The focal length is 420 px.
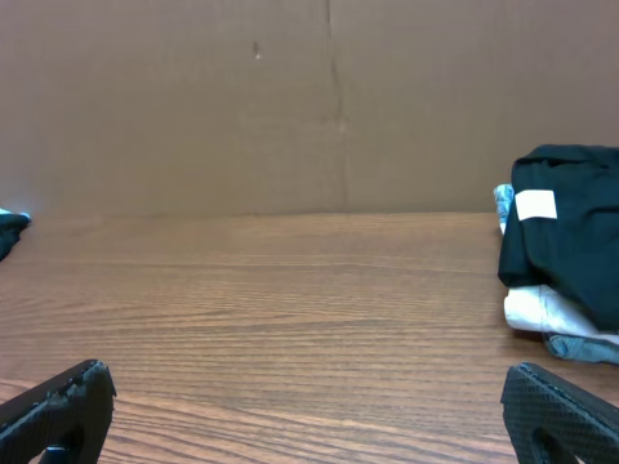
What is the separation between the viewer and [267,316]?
43.2 centimetres

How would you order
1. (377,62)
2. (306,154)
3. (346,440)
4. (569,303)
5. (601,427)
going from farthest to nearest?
(306,154), (377,62), (569,303), (346,440), (601,427)

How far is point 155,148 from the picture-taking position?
65.9 centimetres

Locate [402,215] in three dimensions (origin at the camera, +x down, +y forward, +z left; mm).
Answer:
(-24, 615, -137)

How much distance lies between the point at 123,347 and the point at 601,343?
1.368ft

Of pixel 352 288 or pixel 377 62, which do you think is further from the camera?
pixel 377 62

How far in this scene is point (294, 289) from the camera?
0.473 metres

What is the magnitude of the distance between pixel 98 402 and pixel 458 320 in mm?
360

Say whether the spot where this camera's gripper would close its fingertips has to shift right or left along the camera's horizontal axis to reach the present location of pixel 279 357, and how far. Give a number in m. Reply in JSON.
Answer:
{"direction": "left", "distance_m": 0.026}

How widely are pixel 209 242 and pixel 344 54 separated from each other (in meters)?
0.318

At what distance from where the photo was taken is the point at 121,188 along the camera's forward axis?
71.3cm

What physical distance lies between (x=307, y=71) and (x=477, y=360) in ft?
1.347

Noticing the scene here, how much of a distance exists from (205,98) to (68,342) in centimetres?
36.5

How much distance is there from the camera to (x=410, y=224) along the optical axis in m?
0.588

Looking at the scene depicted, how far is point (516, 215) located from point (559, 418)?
33.0 centimetres

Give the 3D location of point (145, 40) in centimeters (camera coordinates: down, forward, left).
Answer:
(-26.5, 57.2, 22.7)

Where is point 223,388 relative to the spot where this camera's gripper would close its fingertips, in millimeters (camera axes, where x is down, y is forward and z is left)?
(96, 253, 71)

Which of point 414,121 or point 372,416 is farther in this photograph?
point 414,121

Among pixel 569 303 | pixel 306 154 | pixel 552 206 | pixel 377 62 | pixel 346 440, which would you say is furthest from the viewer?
pixel 306 154

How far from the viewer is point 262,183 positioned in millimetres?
657

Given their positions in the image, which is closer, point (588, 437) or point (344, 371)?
point (588, 437)

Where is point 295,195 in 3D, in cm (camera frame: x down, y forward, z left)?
(-5.8, 65.9, 2.1)

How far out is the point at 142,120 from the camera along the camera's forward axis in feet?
2.092

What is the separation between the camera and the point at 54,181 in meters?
0.731

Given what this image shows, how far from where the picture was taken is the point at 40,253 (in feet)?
2.087

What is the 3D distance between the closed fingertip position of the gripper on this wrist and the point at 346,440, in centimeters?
22.8

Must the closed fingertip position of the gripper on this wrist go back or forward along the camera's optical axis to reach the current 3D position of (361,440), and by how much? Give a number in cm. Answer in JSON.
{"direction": "forward", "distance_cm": 19.6}
